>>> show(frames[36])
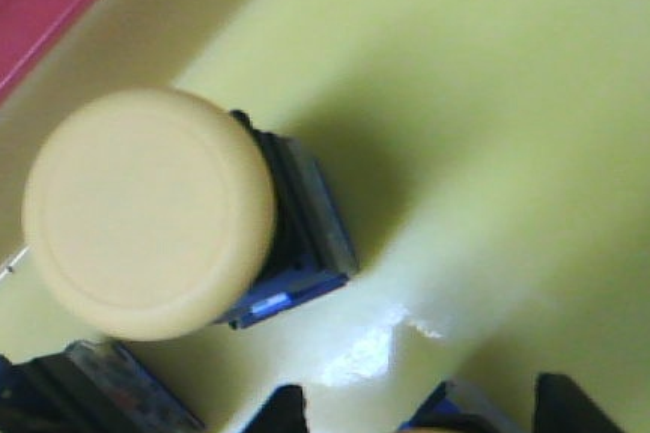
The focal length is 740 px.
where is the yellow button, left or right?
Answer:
left
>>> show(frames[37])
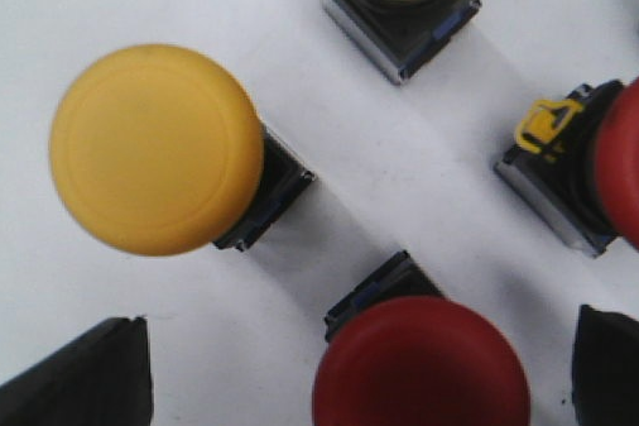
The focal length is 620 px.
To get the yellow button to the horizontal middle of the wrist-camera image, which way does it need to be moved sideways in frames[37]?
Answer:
right
